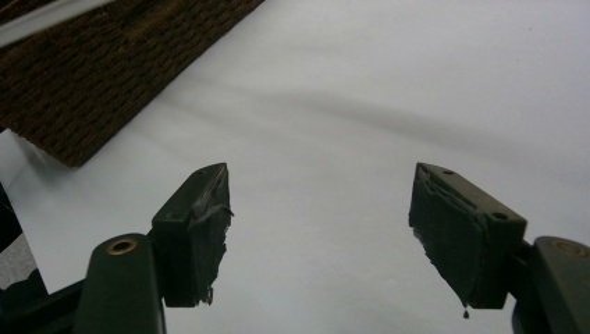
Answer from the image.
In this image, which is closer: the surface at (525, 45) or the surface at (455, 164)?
Going with the surface at (455, 164).

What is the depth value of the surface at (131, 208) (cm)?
About 28.9 centimetres from the camera.

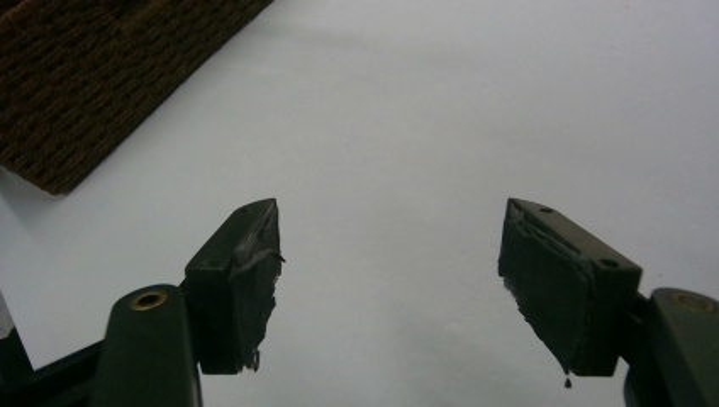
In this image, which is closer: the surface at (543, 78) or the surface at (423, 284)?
Going with the surface at (423, 284).

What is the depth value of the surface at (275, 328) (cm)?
About 20.4 centimetres from the camera.

